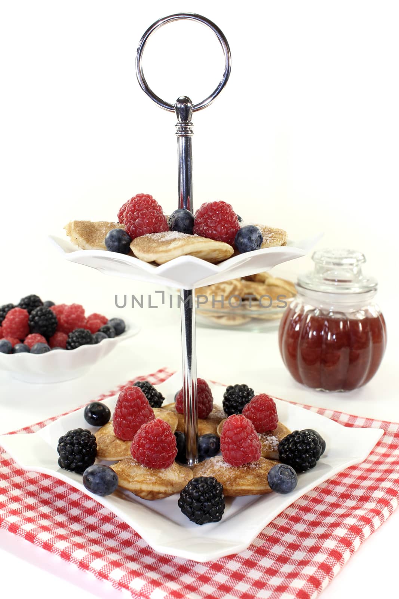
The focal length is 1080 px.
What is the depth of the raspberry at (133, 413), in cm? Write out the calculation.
Edges: (130, 385), (130, 441)
Real span: about 2.9 cm
Span in pixels = 441 - 385 = 56 px
Distance from the camera = focal length * real span / span in pixels = 1080 * 2.9 / 56 = 55.9 cm
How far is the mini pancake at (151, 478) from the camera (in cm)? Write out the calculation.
Edges: (110, 466), (193, 475)
Real span: about 4.1 cm
Span in pixels = sqrt((193 - 110)^2 + (475 - 466)^2) = 83 px
Distance from the camera = focal length * real span / span in pixels = 1080 * 4.1 / 83 = 53.3 cm
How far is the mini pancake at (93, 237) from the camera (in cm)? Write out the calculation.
Edges: (64, 226), (122, 228)
Real span: about 2.8 cm
Span in pixels = sqrt((122 - 64)^2 + (228 - 226)^2) = 58 px
Distance from the camera = focal length * real span / span in pixels = 1080 * 2.8 / 58 = 52.1 cm
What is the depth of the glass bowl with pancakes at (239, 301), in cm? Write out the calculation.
Edges: (194, 293), (296, 293)
Real span: about 8.4 cm
Span in pixels = 296 - 194 = 102 px
Distance from the camera = focal length * real span / span in pixels = 1080 * 8.4 / 102 = 88.9 cm
